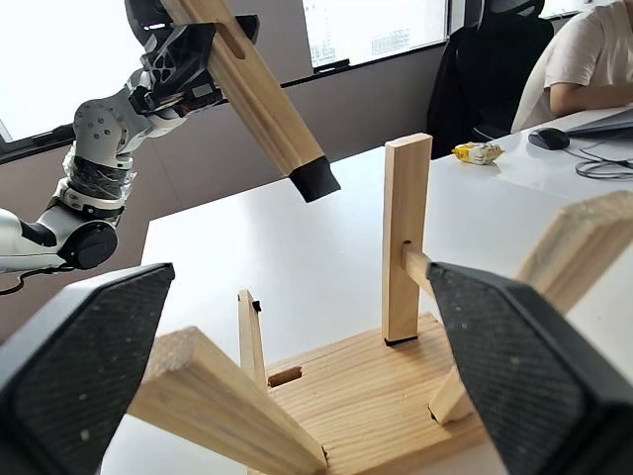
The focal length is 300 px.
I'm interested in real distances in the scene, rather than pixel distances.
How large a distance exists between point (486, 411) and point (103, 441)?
0.085 m

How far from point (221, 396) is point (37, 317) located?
7.7 centimetres

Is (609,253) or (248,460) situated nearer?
(609,253)

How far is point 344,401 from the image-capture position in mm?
290

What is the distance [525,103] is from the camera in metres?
1.032

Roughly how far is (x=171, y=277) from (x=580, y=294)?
182 millimetres

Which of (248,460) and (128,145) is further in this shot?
(128,145)

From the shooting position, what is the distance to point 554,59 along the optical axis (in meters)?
0.938

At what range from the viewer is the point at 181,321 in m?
0.459

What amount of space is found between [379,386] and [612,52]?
4.301 feet

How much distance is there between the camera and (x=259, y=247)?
0.597 meters

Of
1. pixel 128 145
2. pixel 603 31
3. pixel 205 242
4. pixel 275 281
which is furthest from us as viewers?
pixel 603 31

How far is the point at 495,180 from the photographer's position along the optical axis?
640 mm

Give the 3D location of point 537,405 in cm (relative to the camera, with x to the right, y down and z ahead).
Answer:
(4.1, 2.7, 5.4)

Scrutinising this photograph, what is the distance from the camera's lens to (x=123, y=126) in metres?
0.336

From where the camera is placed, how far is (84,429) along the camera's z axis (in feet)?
0.192

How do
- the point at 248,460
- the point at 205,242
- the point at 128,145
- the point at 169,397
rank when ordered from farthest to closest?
the point at 205,242
the point at 128,145
the point at 248,460
the point at 169,397

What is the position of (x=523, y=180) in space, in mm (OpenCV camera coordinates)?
(436, -151, 615)

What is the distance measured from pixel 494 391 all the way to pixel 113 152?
420 mm

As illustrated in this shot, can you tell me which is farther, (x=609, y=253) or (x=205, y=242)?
(x=205, y=242)

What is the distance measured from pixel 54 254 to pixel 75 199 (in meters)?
0.071

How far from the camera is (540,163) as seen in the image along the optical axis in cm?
65.8

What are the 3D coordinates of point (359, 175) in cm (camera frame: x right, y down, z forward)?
(12.9, -20.8, 79.4)
